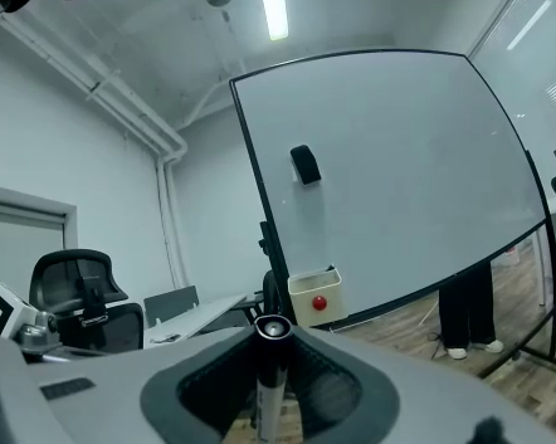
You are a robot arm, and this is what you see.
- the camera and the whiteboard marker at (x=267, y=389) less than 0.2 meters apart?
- Yes
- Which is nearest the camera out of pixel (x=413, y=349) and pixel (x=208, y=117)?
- Pixel (x=413, y=349)
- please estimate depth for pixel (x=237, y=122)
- 2.63 meters
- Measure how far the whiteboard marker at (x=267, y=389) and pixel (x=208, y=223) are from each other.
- 2.50 meters
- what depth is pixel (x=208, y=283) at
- 2.29 meters
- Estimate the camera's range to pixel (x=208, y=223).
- 2.42 meters
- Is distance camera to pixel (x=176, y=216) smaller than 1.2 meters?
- No
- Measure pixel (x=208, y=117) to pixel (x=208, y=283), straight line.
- 2.49 meters
